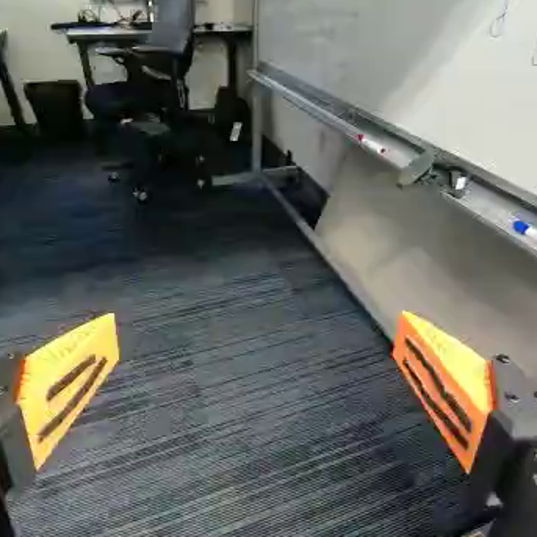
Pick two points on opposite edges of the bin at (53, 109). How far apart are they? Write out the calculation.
True size ≈ 42.7 cm
Edge pixels: (51, 81), (57, 140)
Size in the image = √((57 − 51)² + (140 − 81)²) = 59 px
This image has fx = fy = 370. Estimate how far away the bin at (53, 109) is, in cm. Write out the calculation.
Distance = focal length × true size / size in the image = 370 × 42.7 / 59 = 267.8 cm
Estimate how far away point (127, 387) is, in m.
1.181
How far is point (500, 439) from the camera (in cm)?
11.0
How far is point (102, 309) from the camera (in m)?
1.450
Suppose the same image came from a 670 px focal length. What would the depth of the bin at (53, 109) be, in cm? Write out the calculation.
Distance = focal length × true size / size in the image = 670 × 42.7 / 59 = 484.9 cm
